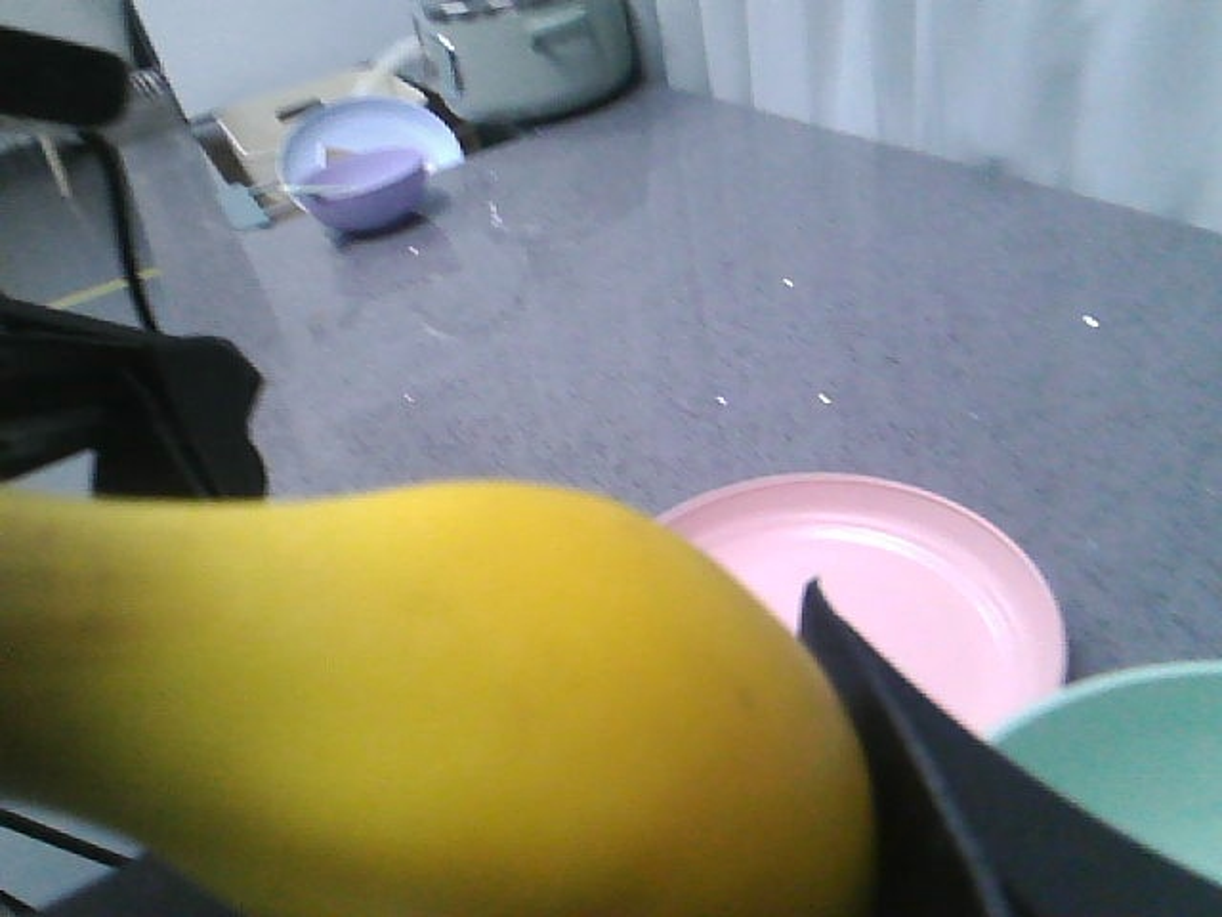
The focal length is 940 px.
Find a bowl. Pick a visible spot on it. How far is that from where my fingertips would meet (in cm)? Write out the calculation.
Where the fingertips would meet: pixel (629, 694), depth ≈ 11.7 cm
Bowl: pixel (371, 191), depth ≈ 90.2 cm
Ahead = object depth - fingertip depth = 90.2 - 11.7 = 78.5 cm
Right of the fingertips ≈ -22.6 cm
Down from the fingertips ≈ -26.5 cm
Distance = √(ahead² + right² + down²) = √(78.5² + (-22.6)² + (-26.5)²) = 85.9 cm
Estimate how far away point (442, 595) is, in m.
0.064
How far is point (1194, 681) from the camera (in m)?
0.258
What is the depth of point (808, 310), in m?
0.649
